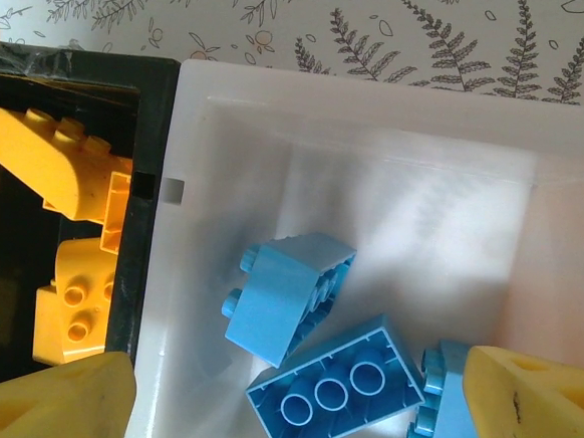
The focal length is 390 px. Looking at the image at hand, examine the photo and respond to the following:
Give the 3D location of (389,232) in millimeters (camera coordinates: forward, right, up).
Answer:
(164, 41, -6)

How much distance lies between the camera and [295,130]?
0.421 feet

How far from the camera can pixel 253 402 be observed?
0.160 m

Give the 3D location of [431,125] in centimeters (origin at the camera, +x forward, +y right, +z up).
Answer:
(8.7, 3.1, 2.1)

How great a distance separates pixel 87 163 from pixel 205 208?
7.0cm

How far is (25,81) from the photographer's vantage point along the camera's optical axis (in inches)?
4.98

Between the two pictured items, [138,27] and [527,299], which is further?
[138,27]

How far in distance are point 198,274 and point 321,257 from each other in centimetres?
4.0

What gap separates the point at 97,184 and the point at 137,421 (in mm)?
87

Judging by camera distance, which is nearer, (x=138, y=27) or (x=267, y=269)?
(x=267, y=269)

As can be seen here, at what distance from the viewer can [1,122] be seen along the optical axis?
0.490ft

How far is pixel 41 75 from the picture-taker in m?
0.117

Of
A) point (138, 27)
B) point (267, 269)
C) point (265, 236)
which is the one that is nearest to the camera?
point (267, 269)

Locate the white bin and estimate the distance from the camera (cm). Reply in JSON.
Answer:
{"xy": [352, 98], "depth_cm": 9.2}

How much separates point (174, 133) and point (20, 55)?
0.060 m

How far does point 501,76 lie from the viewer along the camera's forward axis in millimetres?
152

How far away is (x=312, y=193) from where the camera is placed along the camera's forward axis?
17.3 cm

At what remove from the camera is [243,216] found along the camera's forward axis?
139 mm
